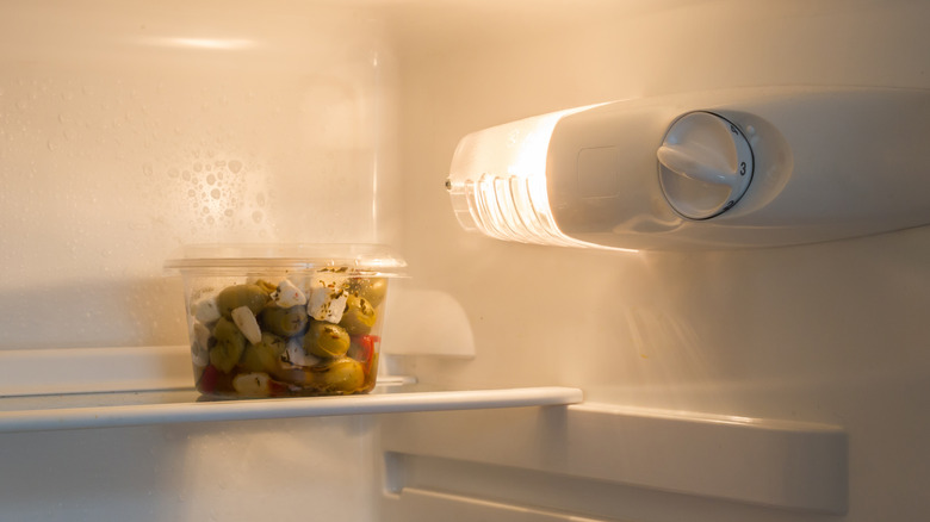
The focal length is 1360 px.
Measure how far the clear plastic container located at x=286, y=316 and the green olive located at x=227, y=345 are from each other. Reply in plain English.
Measured point to point, the clear plastic container located at x=286, y=316 and the green olive located at x=227, y=345 are 3.2 centimetres apart.
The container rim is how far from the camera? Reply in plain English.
Measured from the camera, the container rim is 67.5 centimetres away.
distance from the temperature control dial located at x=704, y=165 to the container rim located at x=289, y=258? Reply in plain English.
The distance from the temperature control dial located at x=704, y=165 to the container rim located at x=289, y=258 is 21.5 centimetres.
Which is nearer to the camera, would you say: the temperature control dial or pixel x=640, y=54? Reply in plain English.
Between the temperature control dial and pixel x=640, y=54, the one closer to the camera is the temperature control dial.
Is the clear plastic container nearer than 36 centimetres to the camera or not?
No.
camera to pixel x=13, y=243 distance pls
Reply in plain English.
Pixel x=13, y=243 sits 70.9 centimetres from the camera.
